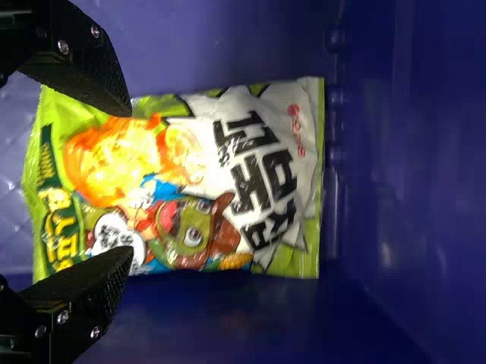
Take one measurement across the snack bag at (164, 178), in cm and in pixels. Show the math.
Real span ≈ 23.3 cm
Opposite edges: (22, 180), (322, 177)
Apparent span = √((322 - 22)² + (180 - 177)²) = 300 px
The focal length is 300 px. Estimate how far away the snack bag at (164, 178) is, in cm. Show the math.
Distance from the camera = focal length × real span / apparent span = 300 × 23.3 / 300 = 23.3 cm
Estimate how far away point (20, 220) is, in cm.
25.5
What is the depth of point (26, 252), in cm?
25.9
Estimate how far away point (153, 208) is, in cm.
21.5
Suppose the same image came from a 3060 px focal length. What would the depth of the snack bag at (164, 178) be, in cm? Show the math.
Distance from the camera = focal length × real span / apparent span = 3060 × 23.3 / 300 = 237.7 cm
